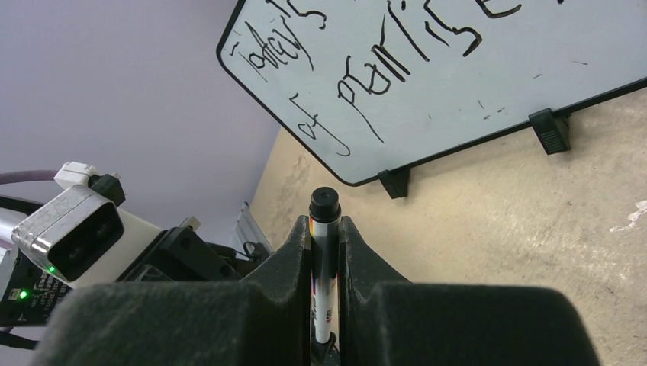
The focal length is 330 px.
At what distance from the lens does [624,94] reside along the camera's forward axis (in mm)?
185

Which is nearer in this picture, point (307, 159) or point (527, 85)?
point (527, 85)

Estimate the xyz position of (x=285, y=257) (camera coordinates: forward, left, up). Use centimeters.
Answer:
(10.3, 1.4, -2.2)

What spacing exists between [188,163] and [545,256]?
70.0cm

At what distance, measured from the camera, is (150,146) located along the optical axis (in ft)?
2.292

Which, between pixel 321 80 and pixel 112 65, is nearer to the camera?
pixel 321 80

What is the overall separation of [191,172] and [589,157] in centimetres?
71.7

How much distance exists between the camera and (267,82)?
33.8cm

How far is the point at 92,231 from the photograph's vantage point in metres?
0.188

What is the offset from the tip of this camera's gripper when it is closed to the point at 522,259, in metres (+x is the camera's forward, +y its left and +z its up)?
(0.080, -0.136, -0.024)

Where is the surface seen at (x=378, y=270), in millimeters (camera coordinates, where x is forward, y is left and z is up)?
(89, -13, -22)

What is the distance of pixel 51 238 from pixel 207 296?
18.8 cm

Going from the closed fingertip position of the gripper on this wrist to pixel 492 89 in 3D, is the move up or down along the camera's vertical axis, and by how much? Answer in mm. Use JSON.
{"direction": "up", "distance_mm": 92}

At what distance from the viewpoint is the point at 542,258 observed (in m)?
0.218

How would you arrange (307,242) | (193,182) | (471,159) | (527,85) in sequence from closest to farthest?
(307,242) < (527,85) < (471,159) < (193,182)

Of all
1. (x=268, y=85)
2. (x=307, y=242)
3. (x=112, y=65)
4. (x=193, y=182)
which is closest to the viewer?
(x=307, y=242)

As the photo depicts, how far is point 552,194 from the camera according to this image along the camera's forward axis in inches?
8.83

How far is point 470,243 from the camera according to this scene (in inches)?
10.50

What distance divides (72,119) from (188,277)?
60.1cm

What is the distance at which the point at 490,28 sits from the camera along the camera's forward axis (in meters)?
0.195

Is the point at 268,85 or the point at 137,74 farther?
the point at 137,74

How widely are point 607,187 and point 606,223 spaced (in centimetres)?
2.2

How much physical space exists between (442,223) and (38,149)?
29.00 inches

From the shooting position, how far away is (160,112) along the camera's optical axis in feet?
2.261

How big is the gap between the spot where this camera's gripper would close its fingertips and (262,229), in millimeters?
544

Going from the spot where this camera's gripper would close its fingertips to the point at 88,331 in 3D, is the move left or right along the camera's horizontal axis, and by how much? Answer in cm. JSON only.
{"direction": "left", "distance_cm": 2.1}

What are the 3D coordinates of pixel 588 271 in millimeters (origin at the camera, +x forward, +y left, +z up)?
(194, -154, -50)
